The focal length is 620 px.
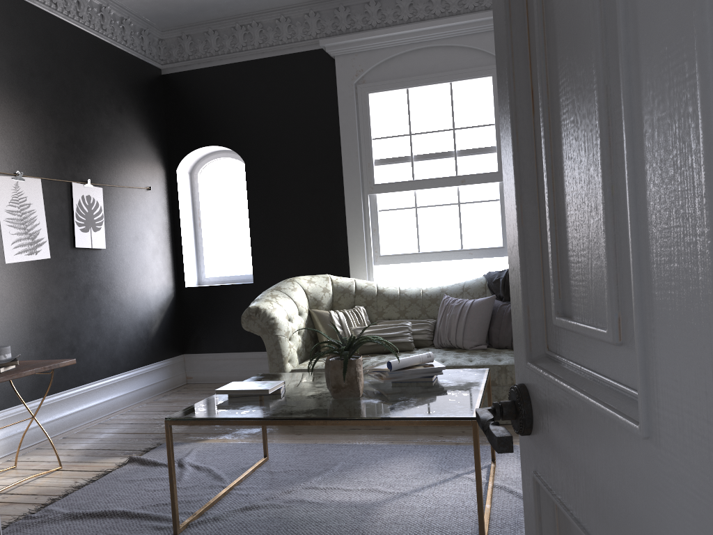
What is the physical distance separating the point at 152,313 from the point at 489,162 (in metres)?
3.75

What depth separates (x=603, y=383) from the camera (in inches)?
27.1

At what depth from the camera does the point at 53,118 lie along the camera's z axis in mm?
5217

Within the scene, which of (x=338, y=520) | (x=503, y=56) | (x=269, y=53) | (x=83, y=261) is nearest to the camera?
(x=503, y=56)

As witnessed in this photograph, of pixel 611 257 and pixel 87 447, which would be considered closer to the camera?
pixel 611 257

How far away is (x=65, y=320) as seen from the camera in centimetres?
521

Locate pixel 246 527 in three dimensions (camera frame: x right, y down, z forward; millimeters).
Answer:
(-523, 1181, 2942)

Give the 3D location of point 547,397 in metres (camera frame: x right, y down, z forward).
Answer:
(0.26, 0.16, 0.83)

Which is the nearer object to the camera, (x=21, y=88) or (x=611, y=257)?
(x=611, y=257)

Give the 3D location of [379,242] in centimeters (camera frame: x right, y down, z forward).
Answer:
(23, -38, 629)

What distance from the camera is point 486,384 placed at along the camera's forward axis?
3.19 m

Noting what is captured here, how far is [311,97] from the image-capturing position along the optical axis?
6.45m

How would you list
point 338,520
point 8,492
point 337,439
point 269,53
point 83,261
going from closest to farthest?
point 338,520
point 8,492
point 337,439
point 83,261
point 269,53

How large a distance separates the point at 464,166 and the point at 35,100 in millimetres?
3814

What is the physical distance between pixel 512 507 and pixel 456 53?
445 cm

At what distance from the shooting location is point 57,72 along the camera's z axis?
5297mm

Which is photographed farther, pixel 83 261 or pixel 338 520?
pixel 83 261

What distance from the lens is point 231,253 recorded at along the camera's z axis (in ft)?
23.4

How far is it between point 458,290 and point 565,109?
4.84 meters

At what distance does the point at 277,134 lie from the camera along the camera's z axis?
657 centimetres

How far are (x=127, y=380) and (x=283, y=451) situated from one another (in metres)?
2.51

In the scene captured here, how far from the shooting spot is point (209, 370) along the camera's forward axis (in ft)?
22.6

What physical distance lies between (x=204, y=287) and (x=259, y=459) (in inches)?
129
